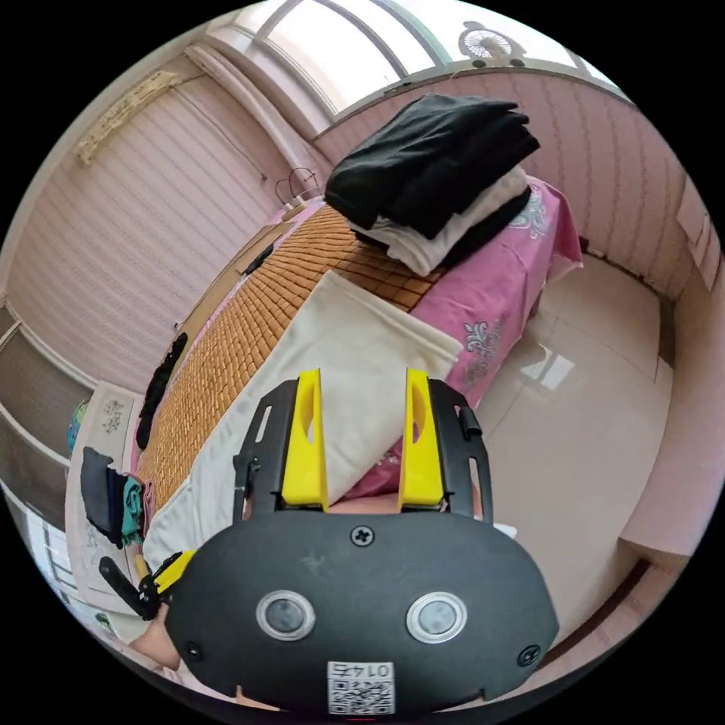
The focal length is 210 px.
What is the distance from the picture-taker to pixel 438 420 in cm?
8.3

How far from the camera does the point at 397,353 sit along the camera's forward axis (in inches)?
9.71

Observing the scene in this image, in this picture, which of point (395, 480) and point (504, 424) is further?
point (504, 424)

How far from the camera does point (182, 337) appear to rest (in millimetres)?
1029

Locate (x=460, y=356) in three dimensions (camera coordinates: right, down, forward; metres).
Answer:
(0.118, -0.016, 0.245)

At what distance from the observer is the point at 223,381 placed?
1.568ft

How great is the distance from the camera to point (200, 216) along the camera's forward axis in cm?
113.1

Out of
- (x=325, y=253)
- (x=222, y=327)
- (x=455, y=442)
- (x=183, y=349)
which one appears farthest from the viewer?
(x=183, y=349)

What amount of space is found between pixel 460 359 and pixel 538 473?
556mm

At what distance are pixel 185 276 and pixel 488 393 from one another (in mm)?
2243

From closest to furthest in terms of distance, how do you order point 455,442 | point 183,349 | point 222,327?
point 455,442 → point 222,327 → point 183,349

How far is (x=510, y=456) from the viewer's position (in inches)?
20.77

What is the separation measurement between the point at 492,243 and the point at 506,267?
47mm

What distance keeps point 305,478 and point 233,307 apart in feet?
2.84

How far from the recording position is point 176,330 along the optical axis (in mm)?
1443

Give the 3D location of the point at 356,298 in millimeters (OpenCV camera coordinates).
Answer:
(-13, -107, 307)

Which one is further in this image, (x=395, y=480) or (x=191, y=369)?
(x=191, y=369)

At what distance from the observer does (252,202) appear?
1.32 metres

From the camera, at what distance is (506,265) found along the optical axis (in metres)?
0.25

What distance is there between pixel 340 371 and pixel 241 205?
78.59 inches

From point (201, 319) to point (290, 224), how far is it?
2.444 feet

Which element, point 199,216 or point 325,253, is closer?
point 325,253

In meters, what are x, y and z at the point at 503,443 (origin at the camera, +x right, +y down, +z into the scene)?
(0.434, 0.229, 0.555)
